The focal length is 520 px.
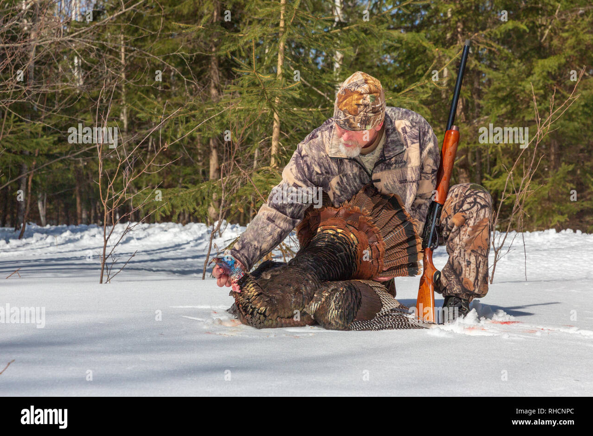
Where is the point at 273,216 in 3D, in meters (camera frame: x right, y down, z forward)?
(-0.13, -0.01, 2.89)

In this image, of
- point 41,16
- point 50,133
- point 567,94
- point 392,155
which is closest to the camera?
point 392,155

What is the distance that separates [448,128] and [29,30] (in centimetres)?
504

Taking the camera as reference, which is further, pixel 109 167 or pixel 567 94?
pixel 109 167

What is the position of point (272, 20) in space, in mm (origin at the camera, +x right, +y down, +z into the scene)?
(-329, -2688, 7030)

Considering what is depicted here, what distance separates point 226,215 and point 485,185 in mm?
7956

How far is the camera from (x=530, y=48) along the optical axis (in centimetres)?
1583

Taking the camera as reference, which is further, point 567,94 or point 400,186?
point 567,94

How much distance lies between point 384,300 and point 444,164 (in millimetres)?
872

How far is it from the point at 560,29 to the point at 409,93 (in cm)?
1025

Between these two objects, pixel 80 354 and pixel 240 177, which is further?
pixel 240 177

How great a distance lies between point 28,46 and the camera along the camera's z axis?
6160mm

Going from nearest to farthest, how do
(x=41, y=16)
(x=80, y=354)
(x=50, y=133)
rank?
1. (x=80, y=354)
2. (x=41, y=16)
3. (x=50, y=133)

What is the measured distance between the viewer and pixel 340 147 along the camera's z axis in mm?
2837

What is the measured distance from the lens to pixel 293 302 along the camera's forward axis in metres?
2.62

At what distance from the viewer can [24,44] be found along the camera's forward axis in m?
5.39

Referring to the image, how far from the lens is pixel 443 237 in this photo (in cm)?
303

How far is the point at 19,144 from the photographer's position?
11244 mm

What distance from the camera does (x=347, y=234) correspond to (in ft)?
9.94

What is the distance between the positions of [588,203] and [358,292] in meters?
15.7

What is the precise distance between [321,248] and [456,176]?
40.8 feet

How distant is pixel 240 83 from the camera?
6937 millimetres

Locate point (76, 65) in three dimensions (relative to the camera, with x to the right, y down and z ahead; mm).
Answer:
(-3628, -2511, 8520)
